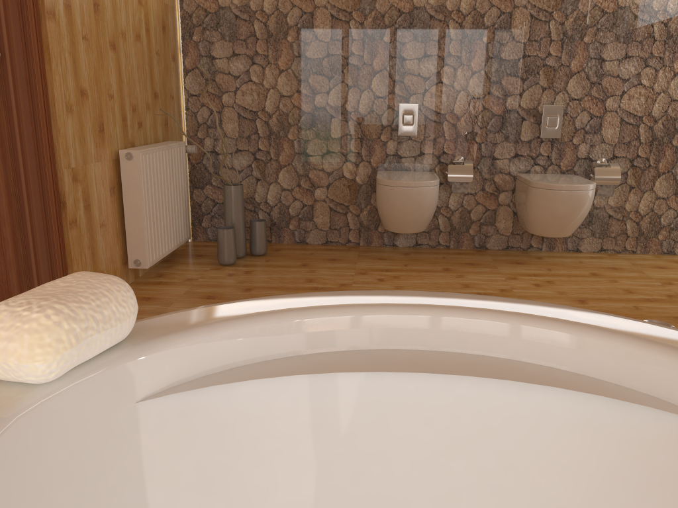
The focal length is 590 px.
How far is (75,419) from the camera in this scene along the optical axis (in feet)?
1.79

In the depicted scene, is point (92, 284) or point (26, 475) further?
point (92, 284)

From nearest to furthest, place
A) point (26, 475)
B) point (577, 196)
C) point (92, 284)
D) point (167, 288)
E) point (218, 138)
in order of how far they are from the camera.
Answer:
point (26, 475), point (92, 284), point (167, 288), point (577, 196), point (218, 138)

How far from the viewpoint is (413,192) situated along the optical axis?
330 cm

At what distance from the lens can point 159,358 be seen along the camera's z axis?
624 millimetres

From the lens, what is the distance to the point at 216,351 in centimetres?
67

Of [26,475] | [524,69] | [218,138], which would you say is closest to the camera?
[26,475]

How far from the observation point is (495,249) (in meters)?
3.86

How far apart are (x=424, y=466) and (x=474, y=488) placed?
67 mm

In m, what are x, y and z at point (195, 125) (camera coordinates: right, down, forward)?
(-0.93, -0.84, 3.81)

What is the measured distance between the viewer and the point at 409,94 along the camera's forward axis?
12.0 ft

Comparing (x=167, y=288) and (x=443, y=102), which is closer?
(x=167, y=288)

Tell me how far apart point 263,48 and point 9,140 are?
70.8 inches

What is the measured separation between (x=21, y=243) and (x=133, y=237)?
63 centimetres

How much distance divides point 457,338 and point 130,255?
257 centimetres

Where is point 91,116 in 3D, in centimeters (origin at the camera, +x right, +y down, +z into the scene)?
(-111, -62, 263)

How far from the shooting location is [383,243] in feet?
12.8

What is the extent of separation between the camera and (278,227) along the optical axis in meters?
3.94

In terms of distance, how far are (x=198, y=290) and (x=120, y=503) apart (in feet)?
8.01

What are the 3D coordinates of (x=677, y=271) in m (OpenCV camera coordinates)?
(1.97, 0.10, 3.43)

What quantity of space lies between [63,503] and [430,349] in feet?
1.41

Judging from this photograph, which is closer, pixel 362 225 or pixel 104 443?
pixel 104 443

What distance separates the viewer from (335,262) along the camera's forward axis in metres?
3.54
